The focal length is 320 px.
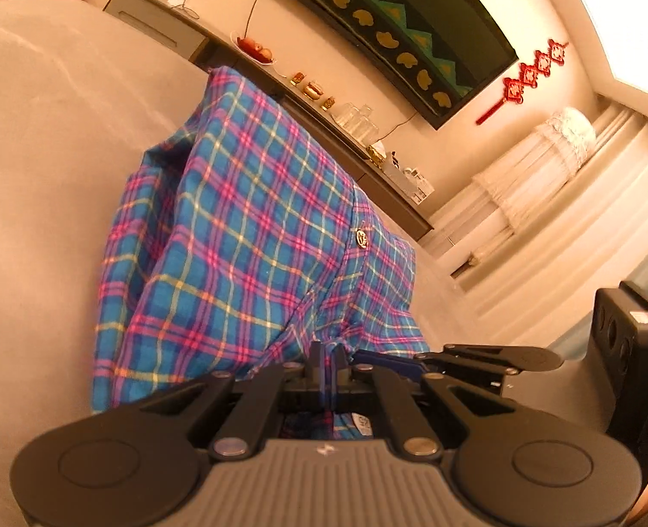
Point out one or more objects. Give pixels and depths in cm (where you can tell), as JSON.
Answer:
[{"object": "long low sideboard", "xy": [307, 102], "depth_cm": 149.1}, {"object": "grey table", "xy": [46, 115]}]

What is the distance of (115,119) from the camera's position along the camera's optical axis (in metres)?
0.230

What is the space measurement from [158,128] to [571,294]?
6.365 ft

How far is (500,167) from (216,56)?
1829 millimetres

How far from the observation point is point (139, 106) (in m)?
0.275

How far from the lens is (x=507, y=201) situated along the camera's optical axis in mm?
1700

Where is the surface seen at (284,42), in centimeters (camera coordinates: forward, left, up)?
(151.3, 23.0, 128.1)

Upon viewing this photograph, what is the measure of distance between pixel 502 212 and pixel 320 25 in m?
1.569

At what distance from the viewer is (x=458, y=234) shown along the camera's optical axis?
1.894 m

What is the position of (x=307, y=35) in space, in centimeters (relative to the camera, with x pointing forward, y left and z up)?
(149.9, 10.0, 132.0)

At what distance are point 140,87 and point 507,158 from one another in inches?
81.74

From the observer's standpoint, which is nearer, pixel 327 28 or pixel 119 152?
pixel 119 152

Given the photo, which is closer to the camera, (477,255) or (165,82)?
(165,82)

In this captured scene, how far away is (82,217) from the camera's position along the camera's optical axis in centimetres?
15.3

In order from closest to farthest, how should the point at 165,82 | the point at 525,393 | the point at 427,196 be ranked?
the point at 525,393 < the point at 165,82 < the point at 427,196

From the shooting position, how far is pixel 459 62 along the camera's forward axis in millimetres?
1501

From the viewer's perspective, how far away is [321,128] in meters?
1.567

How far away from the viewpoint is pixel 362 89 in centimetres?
172.6
